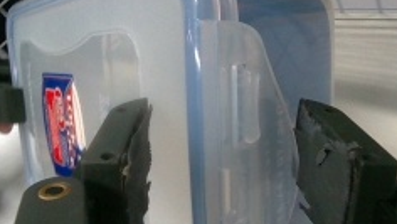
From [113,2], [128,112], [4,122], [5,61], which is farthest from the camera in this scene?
[5,61]

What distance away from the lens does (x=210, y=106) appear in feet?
0.266

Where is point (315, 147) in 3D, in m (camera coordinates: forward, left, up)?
(0.086, -0.027, -0.008)

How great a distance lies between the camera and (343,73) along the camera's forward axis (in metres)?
0.215

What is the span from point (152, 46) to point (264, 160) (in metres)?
0.041

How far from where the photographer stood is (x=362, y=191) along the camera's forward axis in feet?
0.229

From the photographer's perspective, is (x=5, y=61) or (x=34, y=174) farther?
(x=5, y=61)

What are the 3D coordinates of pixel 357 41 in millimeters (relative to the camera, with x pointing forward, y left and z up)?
(227, -97, 43)

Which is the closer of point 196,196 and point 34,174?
point 196,196

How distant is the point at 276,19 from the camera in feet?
0.335

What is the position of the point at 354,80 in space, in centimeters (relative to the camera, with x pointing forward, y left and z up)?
(20.8, -8.7, 1.8)

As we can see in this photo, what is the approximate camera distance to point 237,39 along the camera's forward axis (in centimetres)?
8.3

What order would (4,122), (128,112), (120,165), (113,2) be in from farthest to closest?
(4,122), (113,2), (128,112), (120,165)

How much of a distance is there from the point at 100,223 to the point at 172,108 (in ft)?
0.108

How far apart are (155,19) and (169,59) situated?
1.1cm

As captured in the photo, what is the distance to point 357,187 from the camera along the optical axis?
70 mm

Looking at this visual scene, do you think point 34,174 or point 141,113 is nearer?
point 141,113

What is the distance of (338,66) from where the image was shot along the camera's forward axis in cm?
22.1

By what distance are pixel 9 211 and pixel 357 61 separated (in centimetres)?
30.5

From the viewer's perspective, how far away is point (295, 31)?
0.108m

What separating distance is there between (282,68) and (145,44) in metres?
0.039

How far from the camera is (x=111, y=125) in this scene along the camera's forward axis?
0.265 feet

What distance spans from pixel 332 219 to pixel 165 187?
0.132 feet
